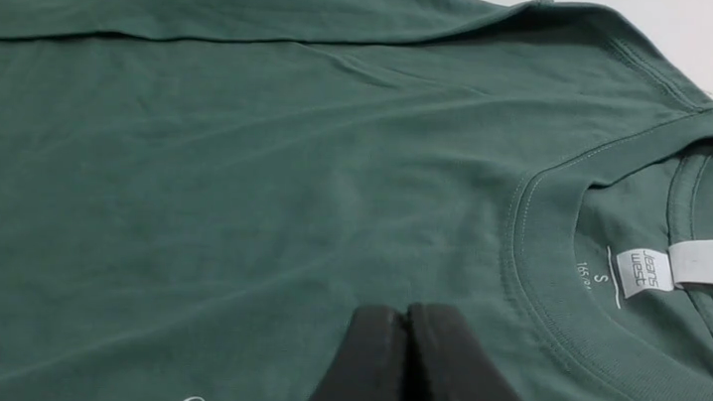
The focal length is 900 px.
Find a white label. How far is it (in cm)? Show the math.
Location: (642, 263)
Endpoints: (620, 275), (670, 267)
Span in pixels = sqrt((670 - 620)^2 + (275 - 267)^2) = 51 px
Physical span ≈ 1.7 cm
Distance from the camera = focal length * physical span / span in pixels = 900 * 1.7 / 51 = 30.0 cm
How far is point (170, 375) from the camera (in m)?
0.29
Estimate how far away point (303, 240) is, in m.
0.35
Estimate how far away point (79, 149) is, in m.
0.40
